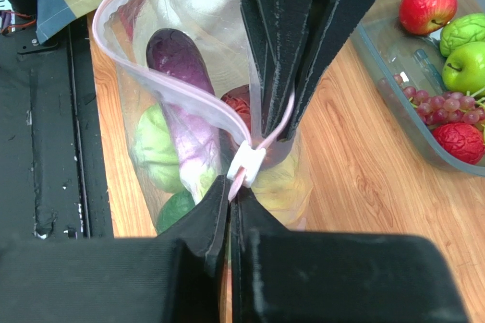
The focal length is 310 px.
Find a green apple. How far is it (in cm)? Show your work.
Location: (479, 65)
Endpoints: (473, 92), (484, 42)
Size in the image = sqrt((484 - 473)**2 + (92 - 42)**2) = 51 px
Actual size ~ 7.3 cm
Depth = focal length * actual size / size in the image = 310 * 7.3 / 51 = 44.4 cm
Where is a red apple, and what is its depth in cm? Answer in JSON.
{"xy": [428, 7], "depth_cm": 48.1}
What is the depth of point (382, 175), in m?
0.46
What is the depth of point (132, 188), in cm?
44.8
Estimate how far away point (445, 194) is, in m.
0.45
